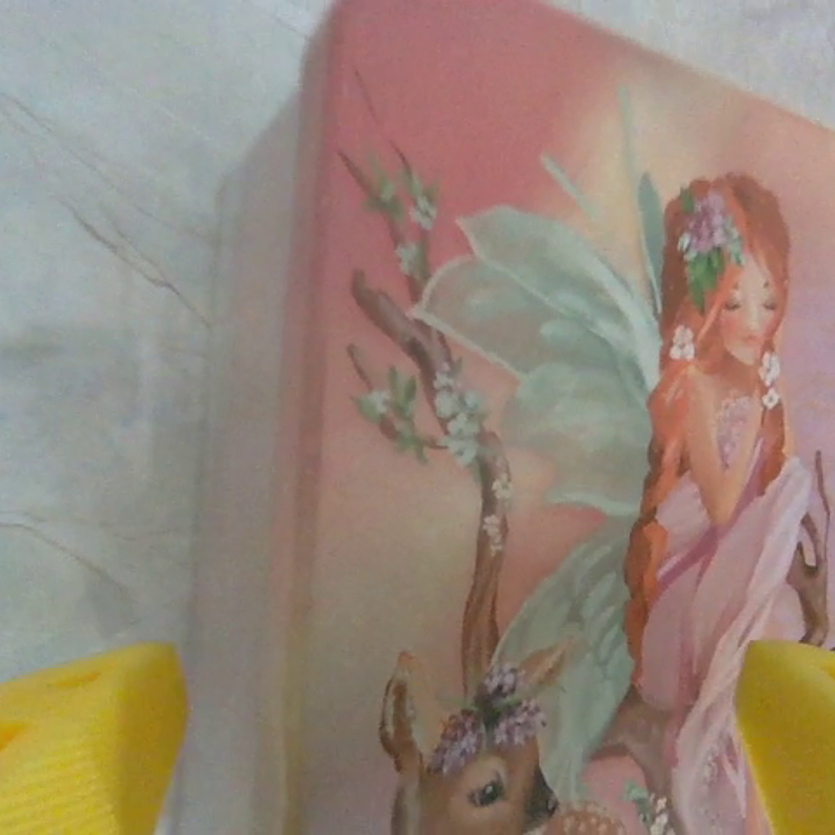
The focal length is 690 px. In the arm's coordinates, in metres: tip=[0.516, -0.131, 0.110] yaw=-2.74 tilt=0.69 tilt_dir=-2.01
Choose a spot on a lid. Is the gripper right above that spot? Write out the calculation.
Lid: at (482, 437)
Spot straight below the gripper: (460, 678)
Offset right in the image ≈ 0.002 m
Offset up in the image ≈ 0.033 m
Image right, in the arm's axes = (cos(yaw), sin(yaw)) = (cos(-2.74), sin(-2.74)) = (-0.920, -0.391)
Image up, in the arm's axes = (-sin(yaw), cos(yaw)) = (0.391, -0.920)
Move = offset right · image right + offset up · image up = 0.002 · (-0.920, -0.391) + 0.033 · (0.391, -0.920) = (0.011, -0.031) m
Target = tip + move = (0.516, -0.131) + (0.011, -0.031) = (0.527, -0.162) m
Length of the move = √(0.011² + (-0.031)²) = 0.033 m
Lined up (within 0.02 m)? 0.033 ≥ 0.02, so no
